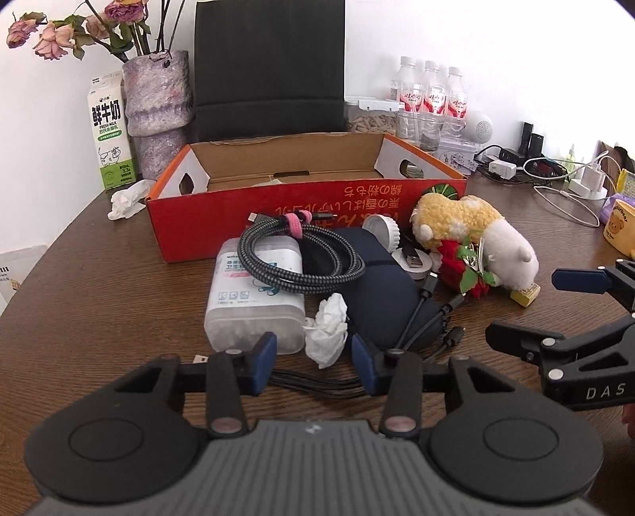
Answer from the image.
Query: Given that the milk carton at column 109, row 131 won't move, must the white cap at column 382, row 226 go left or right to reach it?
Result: left
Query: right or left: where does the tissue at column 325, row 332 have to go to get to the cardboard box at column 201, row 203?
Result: left
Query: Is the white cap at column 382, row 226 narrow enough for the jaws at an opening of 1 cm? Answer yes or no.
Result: no
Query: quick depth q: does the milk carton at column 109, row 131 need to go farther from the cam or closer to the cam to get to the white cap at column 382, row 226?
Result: closer
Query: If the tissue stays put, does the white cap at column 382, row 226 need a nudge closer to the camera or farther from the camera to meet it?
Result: closer
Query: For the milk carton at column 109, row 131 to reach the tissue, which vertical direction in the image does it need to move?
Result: down
